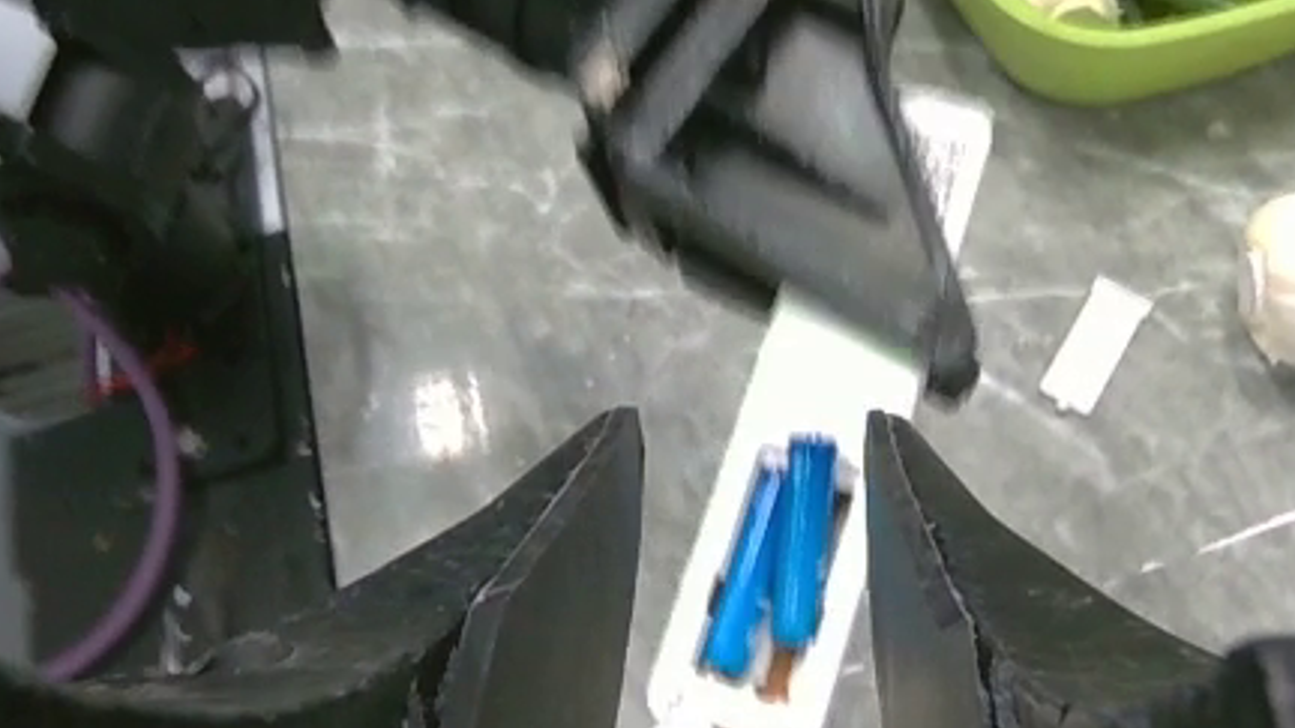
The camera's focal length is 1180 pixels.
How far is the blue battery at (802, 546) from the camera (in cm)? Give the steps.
Actual size ≈ 4.2 cm
Endpoints: (788, 649), (818, 438)
Size in the image = sqrt((818 - 788)^2 + (649 - 438)^2) = 213 px
Depth = focal length * actual size / size in the image = 1180 * 4.2 / 213 = 23.3 cm
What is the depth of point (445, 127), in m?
0.579
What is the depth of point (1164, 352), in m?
0.506
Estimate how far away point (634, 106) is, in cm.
24.9
